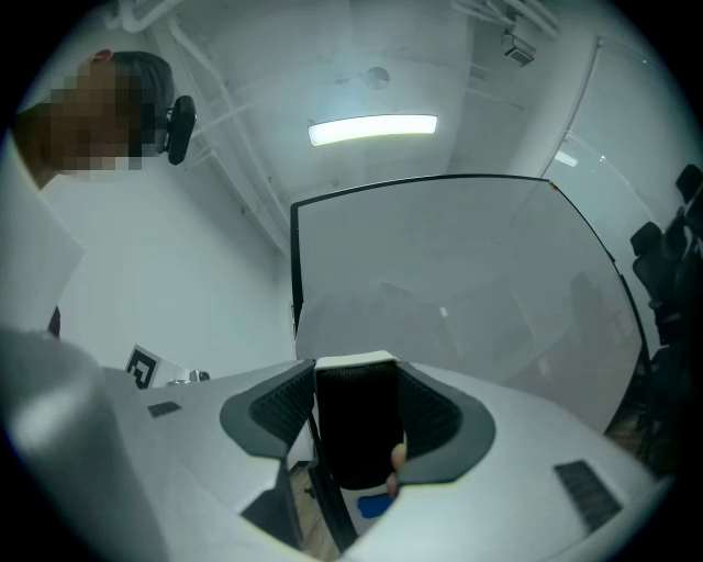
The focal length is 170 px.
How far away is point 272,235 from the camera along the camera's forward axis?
240.0cm

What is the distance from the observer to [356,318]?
0.857ft

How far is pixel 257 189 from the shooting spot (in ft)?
6.129

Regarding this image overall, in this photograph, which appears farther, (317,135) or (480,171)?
(480,171)

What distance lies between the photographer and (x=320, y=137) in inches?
44.27

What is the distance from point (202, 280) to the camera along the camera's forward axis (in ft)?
4.123

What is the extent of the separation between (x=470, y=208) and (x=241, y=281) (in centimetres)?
231.4

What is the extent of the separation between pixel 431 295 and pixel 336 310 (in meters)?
0.163

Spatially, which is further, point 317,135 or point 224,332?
point 224,332

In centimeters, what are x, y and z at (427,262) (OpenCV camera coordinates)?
(14.1, -3.4, 30.2)

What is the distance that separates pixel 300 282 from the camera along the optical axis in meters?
0.314

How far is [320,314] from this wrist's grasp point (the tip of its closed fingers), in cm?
16.6

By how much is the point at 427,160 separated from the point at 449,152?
1.344ft

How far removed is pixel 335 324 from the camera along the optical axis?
260 mm

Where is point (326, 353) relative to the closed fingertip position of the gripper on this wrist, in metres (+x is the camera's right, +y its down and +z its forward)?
(-0.036, 0.061, 0.136)

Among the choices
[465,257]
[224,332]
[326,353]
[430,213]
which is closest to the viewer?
[326,353]

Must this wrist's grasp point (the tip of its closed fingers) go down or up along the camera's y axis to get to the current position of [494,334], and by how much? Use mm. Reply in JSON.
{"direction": "down", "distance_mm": 39}

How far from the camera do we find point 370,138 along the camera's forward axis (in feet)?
5.643

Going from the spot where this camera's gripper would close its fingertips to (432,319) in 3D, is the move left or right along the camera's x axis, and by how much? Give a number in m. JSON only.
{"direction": "right", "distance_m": 0.134}

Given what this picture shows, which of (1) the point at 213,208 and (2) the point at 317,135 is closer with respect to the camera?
(2) the point at 317,135

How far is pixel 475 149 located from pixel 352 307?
2953mm

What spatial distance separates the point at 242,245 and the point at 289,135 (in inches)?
60.43

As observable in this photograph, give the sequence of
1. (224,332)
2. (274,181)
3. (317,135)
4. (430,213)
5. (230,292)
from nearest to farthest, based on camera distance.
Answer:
(430,213) → (317,135) → (224,332) → (230,292) → (274,181)

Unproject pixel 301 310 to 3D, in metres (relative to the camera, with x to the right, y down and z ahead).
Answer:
(-0.087, 0.049, 0.262)

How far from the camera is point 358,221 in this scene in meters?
0.372

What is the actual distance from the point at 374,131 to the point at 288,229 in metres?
2.011

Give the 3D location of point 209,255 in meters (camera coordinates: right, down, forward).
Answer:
(-1.509, -0.263, 1.392)
